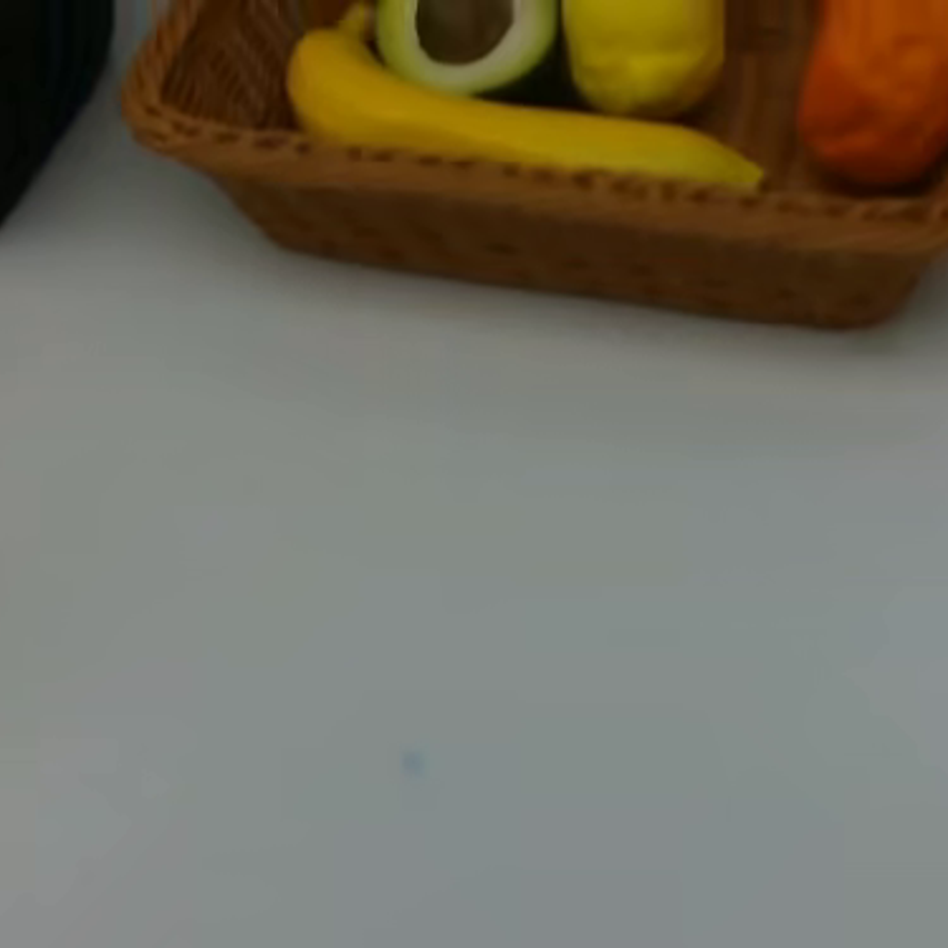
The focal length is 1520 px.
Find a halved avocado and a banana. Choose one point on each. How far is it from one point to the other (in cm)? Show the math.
Halved avocado: at (466, 49), depth ≈ 53.9 cm
Banana: at (350, 99), depth ≈ 53.2 cm
Difference across the image ≈ 4.5 cm
Depth difference = 53.9 - 53.2 = 0.7 cm
Total distance = √(difference across the image² + depth difference²) = √(4.5² + 0.7²) = 4.6 cm
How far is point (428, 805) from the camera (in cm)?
42.2
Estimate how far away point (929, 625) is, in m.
0.450
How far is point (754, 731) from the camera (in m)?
0.431
